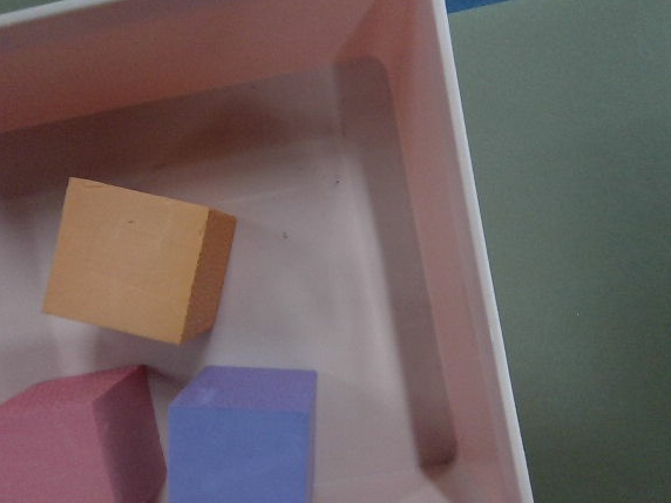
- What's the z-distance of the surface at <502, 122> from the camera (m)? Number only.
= 0.288
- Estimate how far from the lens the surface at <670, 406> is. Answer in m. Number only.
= 0.291
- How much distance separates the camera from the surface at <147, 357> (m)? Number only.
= 0.298
